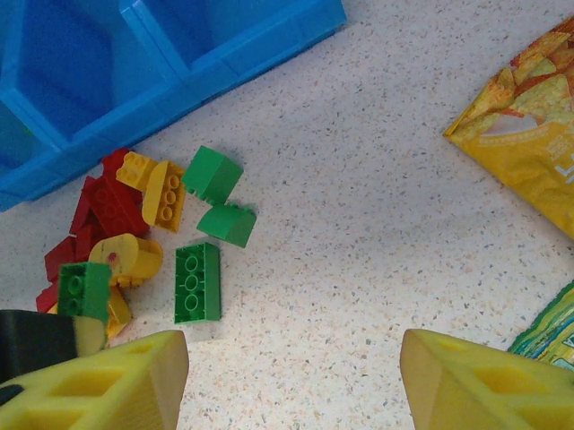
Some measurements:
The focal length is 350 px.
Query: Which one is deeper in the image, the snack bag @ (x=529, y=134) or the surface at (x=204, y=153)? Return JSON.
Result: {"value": "surface at (x=204, y=153)"}
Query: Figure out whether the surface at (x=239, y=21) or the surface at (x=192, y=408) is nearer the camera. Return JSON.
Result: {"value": "surface at (x=192, y=408)"}
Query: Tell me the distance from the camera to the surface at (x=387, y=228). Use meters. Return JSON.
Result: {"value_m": 0.256}
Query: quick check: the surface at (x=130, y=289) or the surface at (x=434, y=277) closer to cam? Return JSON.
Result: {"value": "surface at (x=434, y=277)"}
